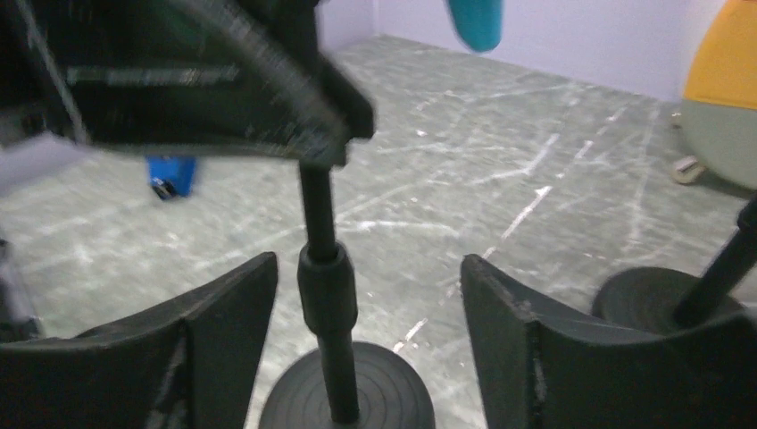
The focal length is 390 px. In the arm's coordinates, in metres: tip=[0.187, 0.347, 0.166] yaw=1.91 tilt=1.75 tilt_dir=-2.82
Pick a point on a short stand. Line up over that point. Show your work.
Short stand: at (655, 299)
Spot straight below the gripper: (370, 261)
Offset right in the image: about 0.191 m
Offset up in the image: about 0.075 m (measured parallel to the ground, though from here the point appears below the landing spot)
Image right, in the arm's axes = (cos(yaw), sin(yaw)) = (cos(1.91), sin(1.91)) = (-0.333, 0.943)
Image up, in the arm's axes = (-sin(yaw), cos(yaw)) = (-0.943, -0.333)
Move = offset right * image right + offset up * image up = 0.191 * (-0.333, 0.943) + 0.075 * (-0.943, -0.333) = (-0.134, 0.155) m
New position = tip + move = (0.187, 0.347) + (-0.134, 0.155) = (0.053, 0.502) m
Distance to move = sqrt((-0.134)^2 + 0.155^2) = 0.205 m
Already lined up (within 0.02 m)? 0.205 >= 0.02, so no
